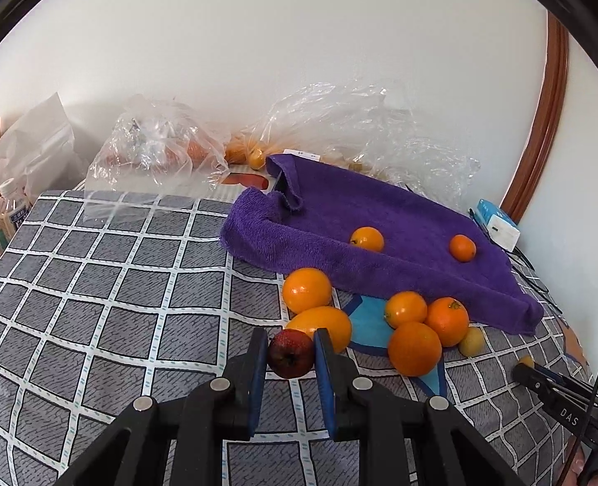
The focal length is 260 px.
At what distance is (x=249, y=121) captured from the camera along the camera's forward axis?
0.42 meters

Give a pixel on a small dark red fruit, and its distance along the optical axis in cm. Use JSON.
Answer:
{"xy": [290, 354], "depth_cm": 9.8}

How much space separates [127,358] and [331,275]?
15.7 centimetres

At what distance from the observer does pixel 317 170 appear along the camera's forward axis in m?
0.35

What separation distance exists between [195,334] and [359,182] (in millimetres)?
306

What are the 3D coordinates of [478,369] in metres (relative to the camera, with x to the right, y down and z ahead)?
(0.162, 0.106, 0.163)

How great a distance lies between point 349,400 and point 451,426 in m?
0.03

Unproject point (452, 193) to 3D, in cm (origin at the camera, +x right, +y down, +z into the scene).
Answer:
(31.6, -11.1, 45.4)

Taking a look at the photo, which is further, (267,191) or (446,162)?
(446,162)

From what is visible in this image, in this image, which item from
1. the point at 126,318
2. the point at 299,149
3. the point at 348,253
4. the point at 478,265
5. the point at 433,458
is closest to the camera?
the point at 433,458

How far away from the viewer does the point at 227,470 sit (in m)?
0.08

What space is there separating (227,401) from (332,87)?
418mm

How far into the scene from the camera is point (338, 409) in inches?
2.54

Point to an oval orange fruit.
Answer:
(321,322)

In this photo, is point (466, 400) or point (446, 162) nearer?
point (466, 400)

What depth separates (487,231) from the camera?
1.390 ft

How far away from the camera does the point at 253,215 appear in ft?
0.63

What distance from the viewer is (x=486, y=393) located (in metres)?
0.14

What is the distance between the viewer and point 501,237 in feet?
1.42
